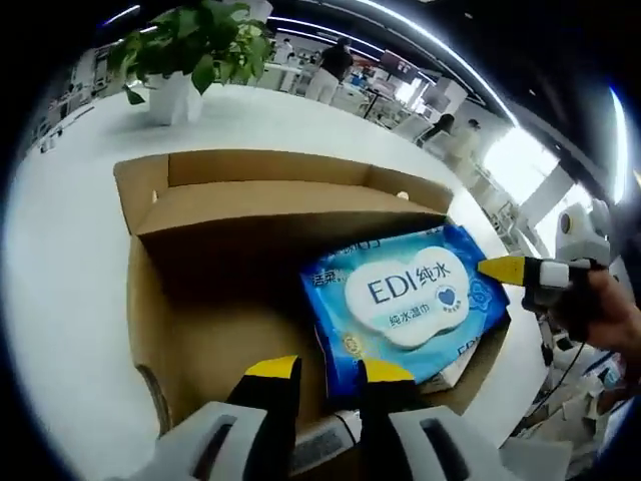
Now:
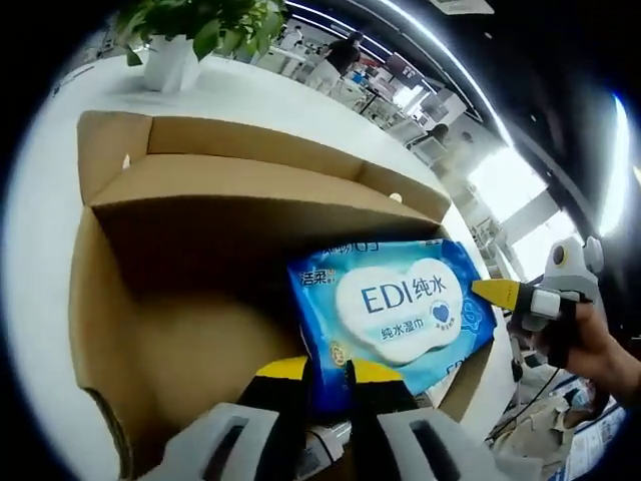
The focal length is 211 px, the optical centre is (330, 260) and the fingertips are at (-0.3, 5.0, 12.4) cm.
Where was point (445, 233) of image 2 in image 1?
[451, 222]
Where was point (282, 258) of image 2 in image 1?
[295, 263]
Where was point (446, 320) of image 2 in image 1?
[452, 302]
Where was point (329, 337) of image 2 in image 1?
[340, 329]
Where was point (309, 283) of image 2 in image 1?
[321, 283]
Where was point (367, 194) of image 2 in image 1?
[373, 197]
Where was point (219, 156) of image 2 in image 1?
[232, 181]
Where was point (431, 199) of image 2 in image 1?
[435, 193]
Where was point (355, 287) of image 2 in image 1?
[361, 282]
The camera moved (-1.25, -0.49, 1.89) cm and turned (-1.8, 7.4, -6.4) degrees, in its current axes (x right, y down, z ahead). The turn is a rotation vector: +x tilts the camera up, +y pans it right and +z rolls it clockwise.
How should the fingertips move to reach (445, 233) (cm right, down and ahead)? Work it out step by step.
Same point in image 1: (451, 222)
Lens distortion: too large to triangulate
Estimated depth ≈ 21.3 cm
Right of the camera ≈ 13.0 cm
Down from the camera ≈ -3.0 cm
Offset = (right, down, depth) - fingertips = (13.0, -3.0, 21.3) - (-0.3, 5.0, 12.4) = (13.3, -8.0, 8.9) cm
Is that point where the fingertips would close? no
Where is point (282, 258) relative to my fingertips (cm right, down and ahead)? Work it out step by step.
Same point in image 1: (295, 263)
Lens distortion: too large to triangulate
Estimated depth ≈ 14.2 cm
Right of the camera = (x - centre x) × depth / focal length = (282 - 330) × 14.2 / 211 = -3.2 cm
Down from the camera = (y - centre y) × depth / focal length = (258 - 260) × 14.2 / 211 = -0.1 cm
Offset = (right, down, depth) - fingertips = (-3.2, -0.1, 14.2) - (-0.3, 5.0, 12.4) = (-2.9, -5.1, 1.8) cm
Is that point where the fingertips would close? no
